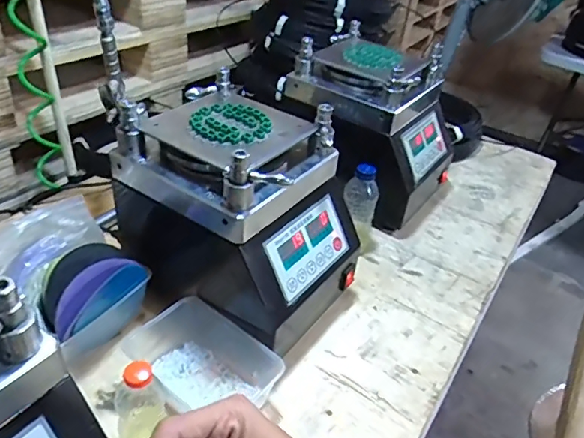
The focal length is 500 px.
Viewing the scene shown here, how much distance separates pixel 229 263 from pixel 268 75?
71.9cm

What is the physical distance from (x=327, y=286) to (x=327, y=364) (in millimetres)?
116

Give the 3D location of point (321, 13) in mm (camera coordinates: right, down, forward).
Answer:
(68, -480, 1165)

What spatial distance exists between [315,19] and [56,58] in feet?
1.88

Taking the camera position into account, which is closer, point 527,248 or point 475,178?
point 475,178

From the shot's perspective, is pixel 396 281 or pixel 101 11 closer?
pixel 101 11

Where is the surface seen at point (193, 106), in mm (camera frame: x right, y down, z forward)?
(-145, -166, 736)

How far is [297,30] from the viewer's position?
3.939 ft

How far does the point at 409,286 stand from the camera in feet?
2.75

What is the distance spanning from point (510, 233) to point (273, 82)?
0.65m

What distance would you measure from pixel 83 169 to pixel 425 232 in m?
0.73

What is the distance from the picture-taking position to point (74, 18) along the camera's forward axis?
99.7cm

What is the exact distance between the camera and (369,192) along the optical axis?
0.83m

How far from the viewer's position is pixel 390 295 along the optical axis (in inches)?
32.20

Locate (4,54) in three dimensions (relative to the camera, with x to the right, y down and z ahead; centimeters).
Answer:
(-51.1, -29.2, 88.7)

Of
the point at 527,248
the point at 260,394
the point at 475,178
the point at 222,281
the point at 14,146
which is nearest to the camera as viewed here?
the point at 260,394

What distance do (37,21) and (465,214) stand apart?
0.89 meters

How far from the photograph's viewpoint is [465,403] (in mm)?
1550

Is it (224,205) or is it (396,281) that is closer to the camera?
(224,205)

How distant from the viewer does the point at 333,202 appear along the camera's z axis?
712mm

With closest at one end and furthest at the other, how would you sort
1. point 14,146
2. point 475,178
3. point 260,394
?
point 260,394, point 14,146, point 475,178

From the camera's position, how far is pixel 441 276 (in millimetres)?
876

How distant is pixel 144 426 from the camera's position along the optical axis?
50.2 centimetres
